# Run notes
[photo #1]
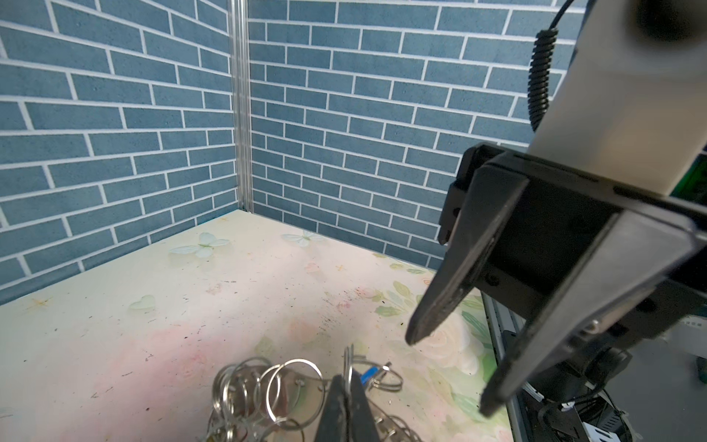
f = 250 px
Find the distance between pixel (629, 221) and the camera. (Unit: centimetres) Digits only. 7.4
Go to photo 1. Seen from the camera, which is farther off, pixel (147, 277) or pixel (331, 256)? pixel (331, 256)
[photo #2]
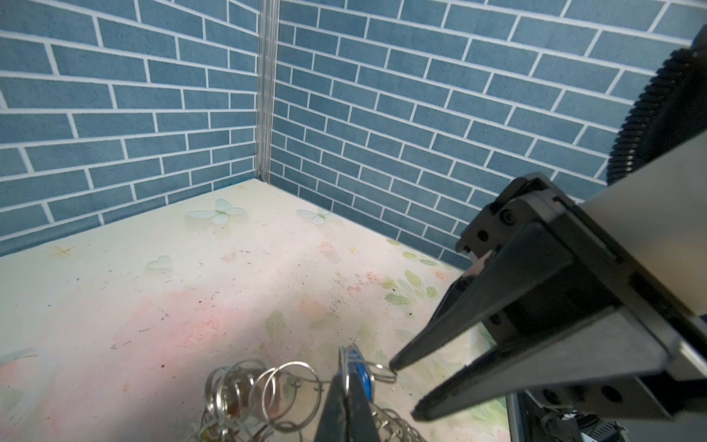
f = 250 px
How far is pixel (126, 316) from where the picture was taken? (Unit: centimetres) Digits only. 32.3
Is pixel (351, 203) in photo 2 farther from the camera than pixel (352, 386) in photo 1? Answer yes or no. Yes
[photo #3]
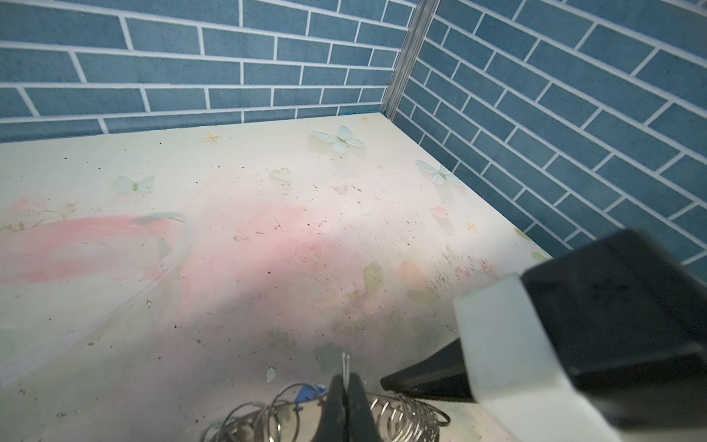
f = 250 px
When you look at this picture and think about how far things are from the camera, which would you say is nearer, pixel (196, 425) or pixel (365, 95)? pixel (196, 425)
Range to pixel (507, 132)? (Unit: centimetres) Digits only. 52.9
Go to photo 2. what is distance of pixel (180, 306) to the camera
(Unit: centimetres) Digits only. 35.3
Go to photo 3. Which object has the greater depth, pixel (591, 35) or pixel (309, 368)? pixel (591, 35)
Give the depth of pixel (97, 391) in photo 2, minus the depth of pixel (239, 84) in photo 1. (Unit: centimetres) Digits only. -41.1
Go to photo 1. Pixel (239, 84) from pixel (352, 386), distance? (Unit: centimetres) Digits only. 78.1
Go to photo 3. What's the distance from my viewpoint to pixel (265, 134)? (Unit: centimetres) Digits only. 46.8
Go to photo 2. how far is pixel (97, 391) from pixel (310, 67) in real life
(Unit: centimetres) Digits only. 68.6
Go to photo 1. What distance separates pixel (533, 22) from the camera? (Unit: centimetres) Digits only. 43.8
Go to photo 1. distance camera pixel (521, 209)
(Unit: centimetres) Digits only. 10.0
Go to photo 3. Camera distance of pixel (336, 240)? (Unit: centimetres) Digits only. 35.7
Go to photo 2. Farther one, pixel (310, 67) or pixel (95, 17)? pixel (310, 67)
